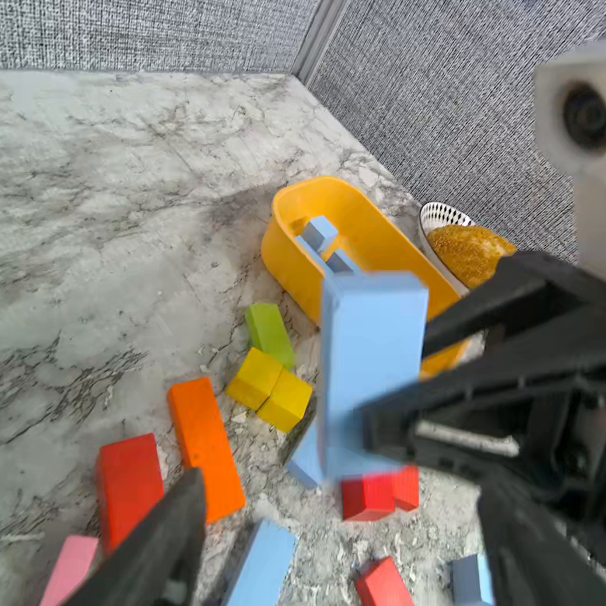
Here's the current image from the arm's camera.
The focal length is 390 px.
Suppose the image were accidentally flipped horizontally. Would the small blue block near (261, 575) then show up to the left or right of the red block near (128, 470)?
left
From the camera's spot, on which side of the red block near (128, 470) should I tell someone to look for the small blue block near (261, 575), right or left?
right
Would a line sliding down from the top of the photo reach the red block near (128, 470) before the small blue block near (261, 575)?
yes
